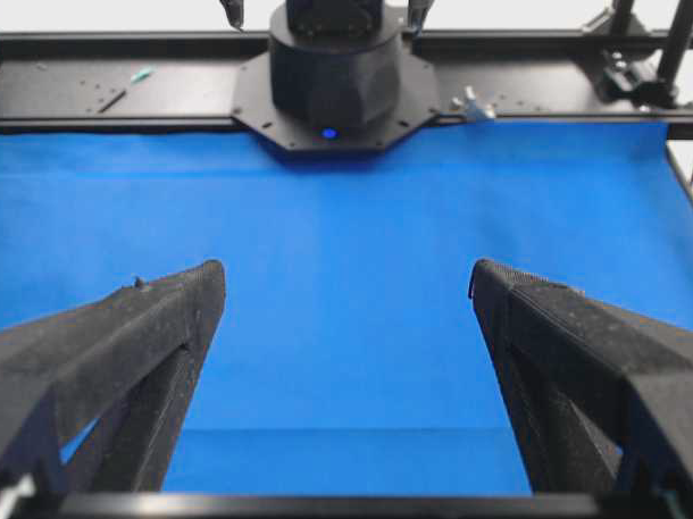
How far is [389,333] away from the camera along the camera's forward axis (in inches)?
20.40

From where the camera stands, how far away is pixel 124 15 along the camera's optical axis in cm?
85.1

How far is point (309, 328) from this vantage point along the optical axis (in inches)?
20.45

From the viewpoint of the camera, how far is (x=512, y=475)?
445 mm

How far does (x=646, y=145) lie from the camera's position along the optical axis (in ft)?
2.17

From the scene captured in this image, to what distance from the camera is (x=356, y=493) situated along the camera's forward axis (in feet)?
1.43

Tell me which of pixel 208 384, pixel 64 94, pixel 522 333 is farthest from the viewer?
pixel 64 94

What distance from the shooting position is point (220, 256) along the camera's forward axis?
56.7 centimetres

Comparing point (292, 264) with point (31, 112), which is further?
point (31, 112)

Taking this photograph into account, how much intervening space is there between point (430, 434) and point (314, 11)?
14.16 inches

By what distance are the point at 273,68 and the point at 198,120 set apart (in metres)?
0.09

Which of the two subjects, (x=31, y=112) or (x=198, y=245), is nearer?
(x=198, y=245)

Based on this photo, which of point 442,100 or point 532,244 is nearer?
point 532,244

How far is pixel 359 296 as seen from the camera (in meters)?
0.54

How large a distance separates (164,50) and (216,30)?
62 millimetres

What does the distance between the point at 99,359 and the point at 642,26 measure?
0.83 metres

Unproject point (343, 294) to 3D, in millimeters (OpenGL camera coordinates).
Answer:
(-2, -26, -542)

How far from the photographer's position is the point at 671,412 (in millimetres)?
88

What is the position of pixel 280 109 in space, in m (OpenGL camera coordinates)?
(-0.061, 0.137, -0.659)

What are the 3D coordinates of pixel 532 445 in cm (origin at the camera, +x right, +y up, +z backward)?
(3.3, -3.3, -13.0)

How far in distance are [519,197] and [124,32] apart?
46.8 cm

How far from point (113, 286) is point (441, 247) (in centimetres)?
25.6

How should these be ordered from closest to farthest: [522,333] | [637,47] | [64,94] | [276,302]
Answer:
1. [522,333]
2. [276,302]
3. [64,94]
4. [637,47]
